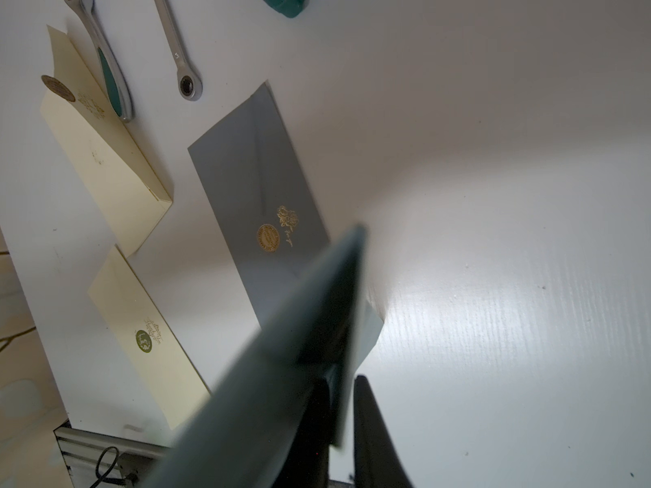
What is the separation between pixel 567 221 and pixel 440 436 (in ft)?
0.610

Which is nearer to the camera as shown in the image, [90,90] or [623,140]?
[623,140]

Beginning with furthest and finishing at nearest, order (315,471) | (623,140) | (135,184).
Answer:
(135,184)
(623,140)
(315,471)

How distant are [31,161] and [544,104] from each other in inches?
24.41

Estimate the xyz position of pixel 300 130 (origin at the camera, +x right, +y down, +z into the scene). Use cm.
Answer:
(-2.0, -8.9, 22.9)

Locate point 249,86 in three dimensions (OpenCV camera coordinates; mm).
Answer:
(-66, -130, 242)

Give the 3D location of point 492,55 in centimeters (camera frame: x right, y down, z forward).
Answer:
(10.5, -11.1, 16.6)

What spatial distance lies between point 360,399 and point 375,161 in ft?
0.541

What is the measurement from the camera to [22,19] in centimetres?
36.4

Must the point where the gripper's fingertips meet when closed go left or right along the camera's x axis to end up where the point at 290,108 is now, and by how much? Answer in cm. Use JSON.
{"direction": "left", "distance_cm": 3.4}

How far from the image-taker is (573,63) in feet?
0.494

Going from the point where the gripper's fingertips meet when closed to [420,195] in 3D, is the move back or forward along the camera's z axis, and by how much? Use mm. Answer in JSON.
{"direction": "forward", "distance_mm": 103}

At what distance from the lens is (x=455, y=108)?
18.0 centimetres

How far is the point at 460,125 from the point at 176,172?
0.910ft

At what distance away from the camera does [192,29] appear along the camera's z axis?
0.256 meters

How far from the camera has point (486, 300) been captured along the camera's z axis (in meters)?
0.194

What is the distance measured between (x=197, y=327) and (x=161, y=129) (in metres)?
0.210

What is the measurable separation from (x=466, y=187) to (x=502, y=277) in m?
0.064

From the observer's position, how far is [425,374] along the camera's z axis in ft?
0.735

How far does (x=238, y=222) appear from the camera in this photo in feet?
0.905

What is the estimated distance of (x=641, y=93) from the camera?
0.141m

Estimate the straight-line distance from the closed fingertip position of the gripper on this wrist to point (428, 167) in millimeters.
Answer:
157

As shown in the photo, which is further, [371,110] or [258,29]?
[258,29]

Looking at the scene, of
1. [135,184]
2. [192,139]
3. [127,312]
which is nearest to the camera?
[192,139]

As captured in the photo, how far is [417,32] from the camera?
0.181 metres

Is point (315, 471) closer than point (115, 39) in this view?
Yes

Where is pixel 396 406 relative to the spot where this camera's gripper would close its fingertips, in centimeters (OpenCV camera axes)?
(5.8, 8.5, 14.5)
